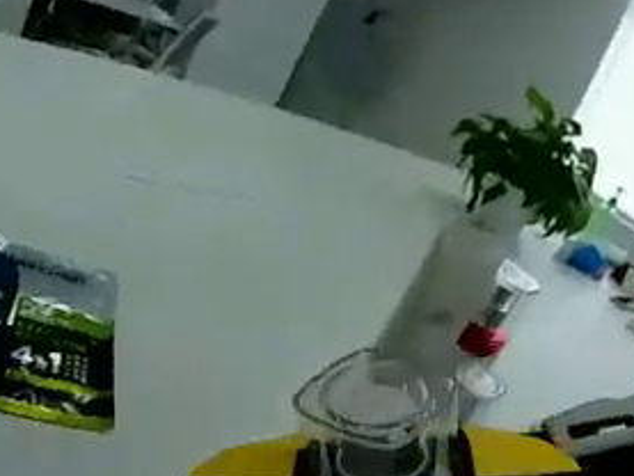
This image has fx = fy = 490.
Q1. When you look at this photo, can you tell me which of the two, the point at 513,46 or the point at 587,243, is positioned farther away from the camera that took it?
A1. point at 513,46

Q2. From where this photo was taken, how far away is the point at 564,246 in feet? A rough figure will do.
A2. 4

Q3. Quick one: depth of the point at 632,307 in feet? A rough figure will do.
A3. 4

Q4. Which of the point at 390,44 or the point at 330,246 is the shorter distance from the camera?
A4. point at 330,246

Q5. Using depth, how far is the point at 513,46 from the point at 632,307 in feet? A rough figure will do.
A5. 7

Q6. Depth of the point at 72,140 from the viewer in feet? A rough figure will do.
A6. 2

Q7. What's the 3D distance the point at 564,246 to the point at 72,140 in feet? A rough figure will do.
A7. 4

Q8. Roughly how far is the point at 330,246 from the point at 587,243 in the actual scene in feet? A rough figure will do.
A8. 3

